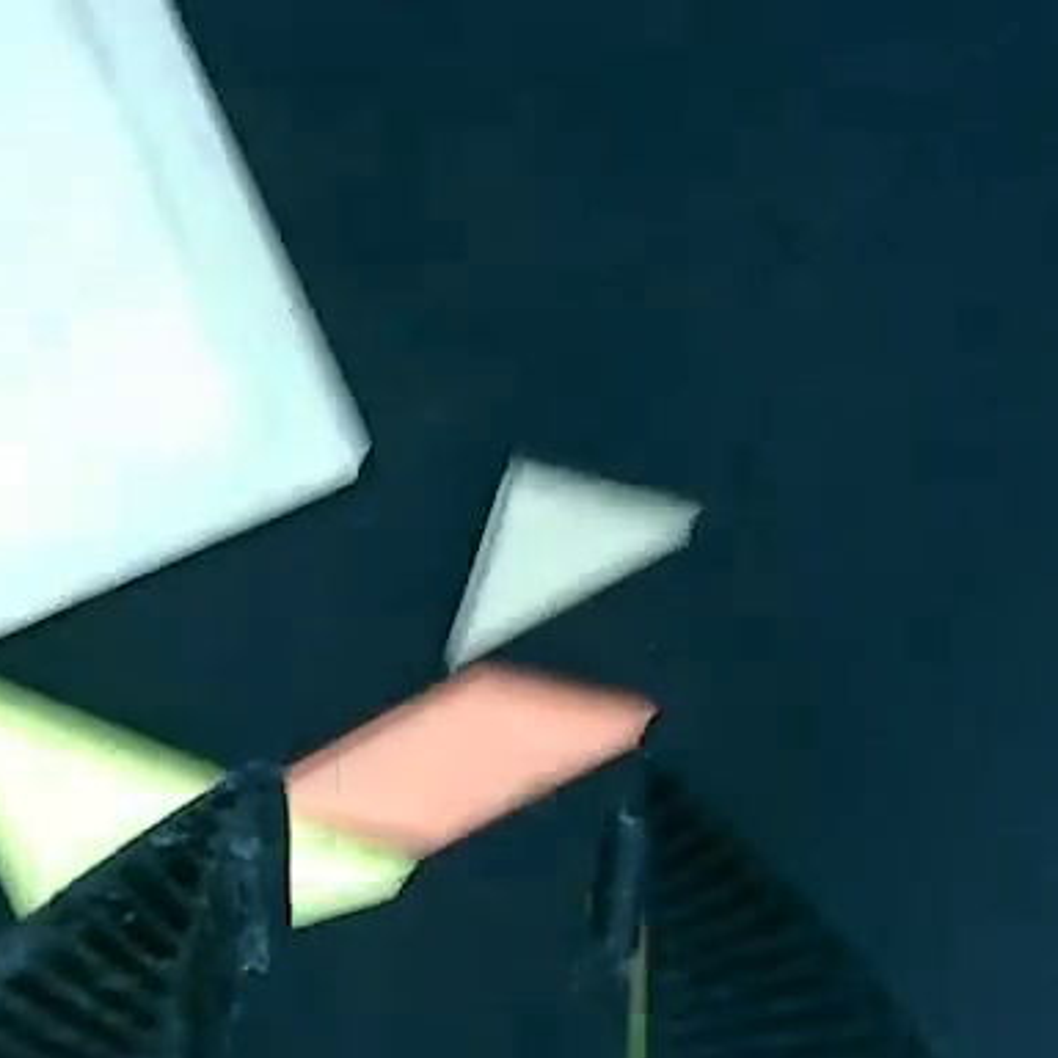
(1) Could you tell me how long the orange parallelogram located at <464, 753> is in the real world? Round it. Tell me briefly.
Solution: Around 6 cm long.
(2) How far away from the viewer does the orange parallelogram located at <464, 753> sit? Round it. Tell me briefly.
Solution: The camera is 24 cm from the orange parallelogram located at <464, 753>.
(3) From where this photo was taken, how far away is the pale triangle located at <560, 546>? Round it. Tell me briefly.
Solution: Maybe 23 cm.
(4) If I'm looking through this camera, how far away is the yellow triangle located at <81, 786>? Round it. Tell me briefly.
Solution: Roughly 23 cm from the viewpoint.
